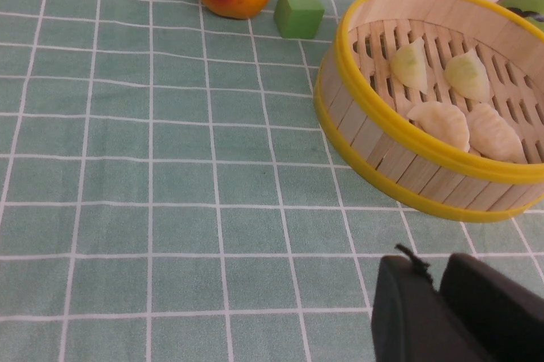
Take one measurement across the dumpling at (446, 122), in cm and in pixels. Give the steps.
Real span ≈ 4.6 cm
Opposite edges: (414, 106), (469, 134)
Apparent span = √((469 - 414)² + (134 - 106)²) = 62 px
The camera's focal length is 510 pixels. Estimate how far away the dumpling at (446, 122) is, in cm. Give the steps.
Depth = focal length × real span / apparent span = 510 × 4.6 / 62 = 37.8 cm
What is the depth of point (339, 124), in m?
0.41
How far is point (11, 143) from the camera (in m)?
0.37
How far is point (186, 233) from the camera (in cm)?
35.4
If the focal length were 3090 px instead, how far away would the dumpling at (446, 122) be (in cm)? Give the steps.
Depth = focal length × real span / apparent span = 3090 × 4.6 / 62 = 229.3 cm
